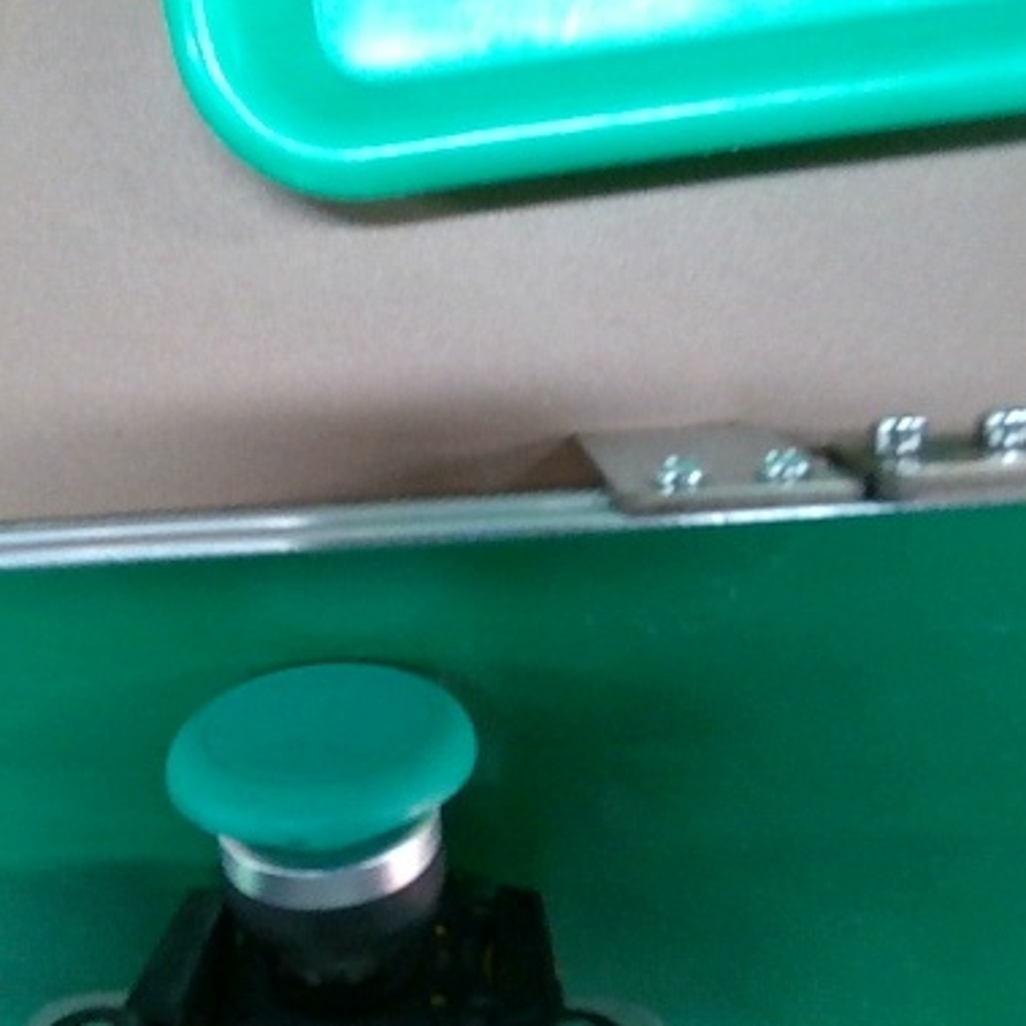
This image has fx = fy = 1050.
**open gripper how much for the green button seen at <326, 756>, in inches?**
1.5 inches.

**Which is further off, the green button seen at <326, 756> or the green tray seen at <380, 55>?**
The green tray.

